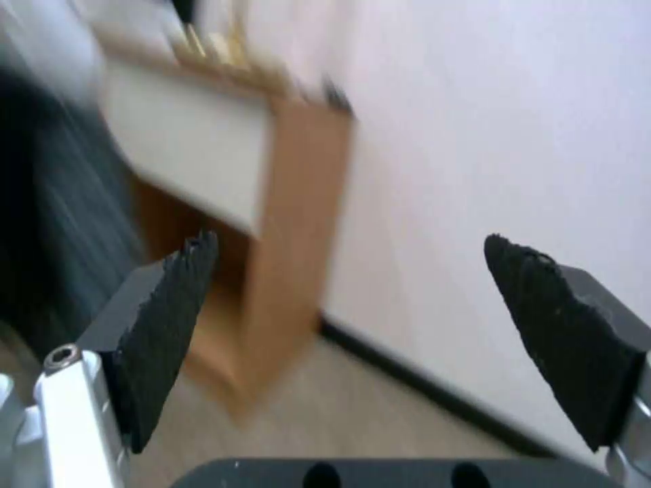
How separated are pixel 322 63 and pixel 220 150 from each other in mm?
373

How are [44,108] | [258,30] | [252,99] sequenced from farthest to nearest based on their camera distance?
1. [258,30]
2. [44,108]
3. [252,99]

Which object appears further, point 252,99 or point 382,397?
point 382,397

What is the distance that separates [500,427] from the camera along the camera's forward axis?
70.8cm

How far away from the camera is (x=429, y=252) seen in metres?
0.726

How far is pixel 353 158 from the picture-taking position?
0.768 meters

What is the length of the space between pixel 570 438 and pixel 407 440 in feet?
1.127

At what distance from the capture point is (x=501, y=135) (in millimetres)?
642

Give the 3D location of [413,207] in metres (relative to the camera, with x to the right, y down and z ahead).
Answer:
(0.194, -0.064, 0.728)

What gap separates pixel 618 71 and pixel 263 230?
0.634 m

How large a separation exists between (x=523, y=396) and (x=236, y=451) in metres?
0.583

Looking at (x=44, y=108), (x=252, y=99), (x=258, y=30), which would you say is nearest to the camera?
(x=252, y=99)

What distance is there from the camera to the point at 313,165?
634 mm

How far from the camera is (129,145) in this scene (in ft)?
1.887

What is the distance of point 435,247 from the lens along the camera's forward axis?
2.366 feet

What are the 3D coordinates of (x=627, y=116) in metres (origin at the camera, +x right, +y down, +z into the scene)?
(0.517, -0.167, 0.562)

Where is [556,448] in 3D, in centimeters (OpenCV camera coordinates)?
(47.7, 31.5, 67.7)

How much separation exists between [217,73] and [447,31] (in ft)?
1.509

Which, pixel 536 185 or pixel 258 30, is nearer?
pixel 536 185

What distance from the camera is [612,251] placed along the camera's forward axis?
59.5 cm

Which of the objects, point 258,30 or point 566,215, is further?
point 258,30

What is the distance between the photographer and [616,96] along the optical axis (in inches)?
22.23

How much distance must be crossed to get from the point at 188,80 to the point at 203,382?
39.1 centimetres
